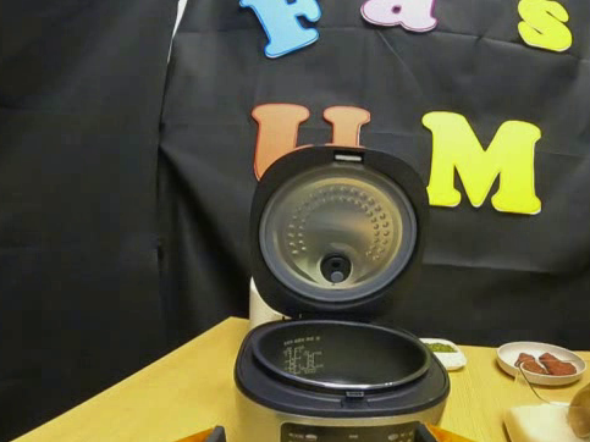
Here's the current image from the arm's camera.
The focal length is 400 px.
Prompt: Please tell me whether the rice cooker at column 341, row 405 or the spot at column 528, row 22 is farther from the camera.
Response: The spot at column 528, row 22.

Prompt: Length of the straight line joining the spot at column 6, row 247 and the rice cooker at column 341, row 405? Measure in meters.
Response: 0.793 m.

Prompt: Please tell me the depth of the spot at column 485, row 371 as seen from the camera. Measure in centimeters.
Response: 62.5 cm.

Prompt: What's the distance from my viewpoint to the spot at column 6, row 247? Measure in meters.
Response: 0.677 m.

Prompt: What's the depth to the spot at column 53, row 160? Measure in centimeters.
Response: 77.3 cm.

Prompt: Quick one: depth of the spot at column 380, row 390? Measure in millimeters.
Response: 299 mm.

